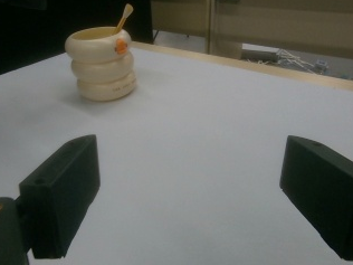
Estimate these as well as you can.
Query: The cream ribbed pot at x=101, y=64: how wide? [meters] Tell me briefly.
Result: To grasp the cream ribbed pot at x=101, y=64, the gripper must open about 0.096 m.
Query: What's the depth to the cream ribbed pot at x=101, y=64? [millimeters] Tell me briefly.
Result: The cream ribbed pot at x=101, y=64 sits 364 mm from the camera.
